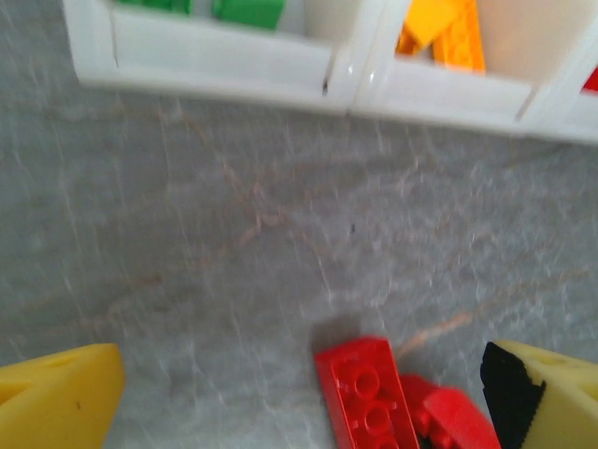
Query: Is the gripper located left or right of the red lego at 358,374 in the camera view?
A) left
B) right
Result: A
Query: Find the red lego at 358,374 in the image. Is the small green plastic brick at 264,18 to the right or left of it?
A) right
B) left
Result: B
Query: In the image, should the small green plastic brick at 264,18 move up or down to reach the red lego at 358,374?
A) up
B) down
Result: B
